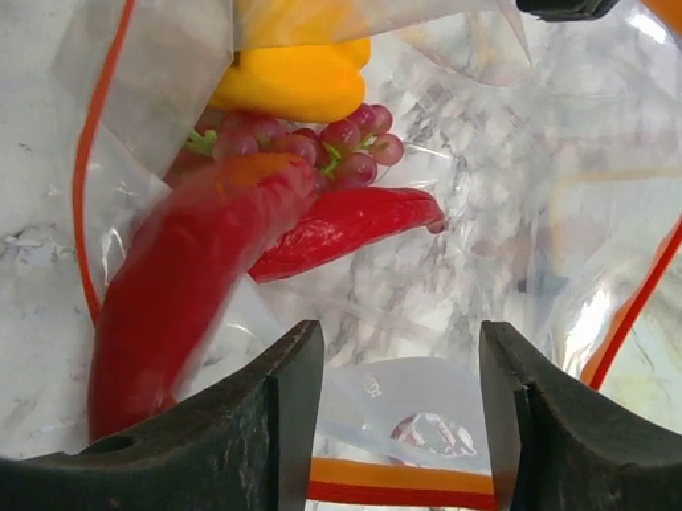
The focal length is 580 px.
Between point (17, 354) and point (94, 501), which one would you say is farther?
point (17, 354)

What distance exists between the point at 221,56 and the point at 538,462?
0.693 feet

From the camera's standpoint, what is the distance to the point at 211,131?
25.5 centimetres

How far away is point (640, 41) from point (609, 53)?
0.222 feet

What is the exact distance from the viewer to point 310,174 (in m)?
0.227

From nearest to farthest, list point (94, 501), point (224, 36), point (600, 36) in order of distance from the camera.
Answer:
point (94, 501), point (224, 36), point (600, 36)

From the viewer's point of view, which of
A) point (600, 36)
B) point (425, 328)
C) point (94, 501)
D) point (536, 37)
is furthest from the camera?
point (600, 36)

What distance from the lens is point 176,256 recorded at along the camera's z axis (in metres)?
0.175

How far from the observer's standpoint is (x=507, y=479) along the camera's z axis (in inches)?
4.16

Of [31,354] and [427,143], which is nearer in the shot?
[31,354]

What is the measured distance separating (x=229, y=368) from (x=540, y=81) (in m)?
0.330

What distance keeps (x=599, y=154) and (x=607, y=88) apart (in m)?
0.069

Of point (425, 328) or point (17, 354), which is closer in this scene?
point (17, 354)

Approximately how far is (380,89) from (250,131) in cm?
13.1

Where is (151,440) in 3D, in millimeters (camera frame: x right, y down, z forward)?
(-24, 24, 78)

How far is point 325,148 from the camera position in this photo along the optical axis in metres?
0.268

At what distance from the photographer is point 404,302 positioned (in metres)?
0.354

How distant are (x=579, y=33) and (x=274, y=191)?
1.318ft

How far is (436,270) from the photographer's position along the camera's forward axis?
14.59 inches

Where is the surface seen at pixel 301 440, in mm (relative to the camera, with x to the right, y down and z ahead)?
(-8, 39, 123)

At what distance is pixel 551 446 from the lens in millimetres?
70

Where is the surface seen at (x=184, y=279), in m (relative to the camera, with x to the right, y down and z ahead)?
(-0.044, 0.007, 0.172)

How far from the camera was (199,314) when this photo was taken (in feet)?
0.564
